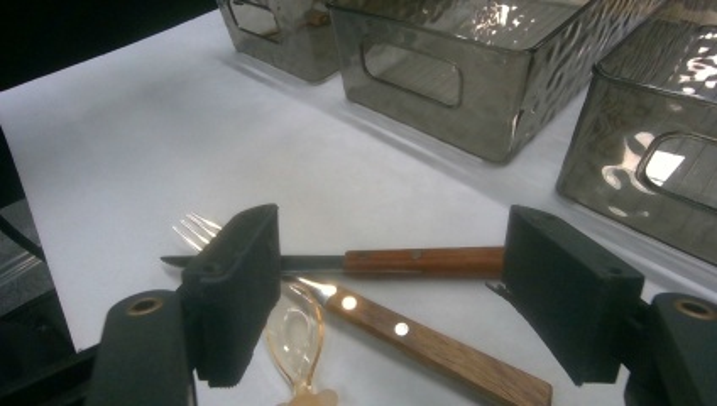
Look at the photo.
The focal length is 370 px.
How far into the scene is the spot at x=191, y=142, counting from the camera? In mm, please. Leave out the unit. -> 300
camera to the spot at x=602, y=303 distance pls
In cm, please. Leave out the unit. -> 6.7
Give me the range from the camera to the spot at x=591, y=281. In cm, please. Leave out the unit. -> 6.9
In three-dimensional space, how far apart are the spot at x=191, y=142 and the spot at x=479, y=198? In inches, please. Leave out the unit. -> 9.0
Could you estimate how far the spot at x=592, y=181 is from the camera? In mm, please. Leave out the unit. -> 188
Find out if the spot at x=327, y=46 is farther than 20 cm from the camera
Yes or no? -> yes
